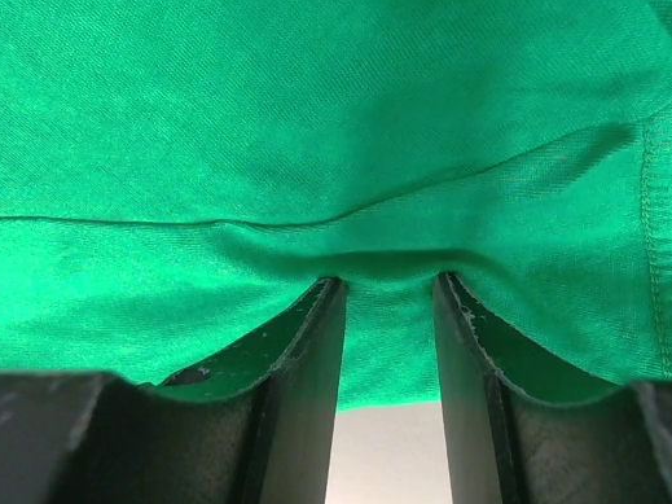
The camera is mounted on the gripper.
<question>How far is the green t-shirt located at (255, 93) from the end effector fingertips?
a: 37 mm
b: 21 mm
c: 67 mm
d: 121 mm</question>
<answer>c</answer>
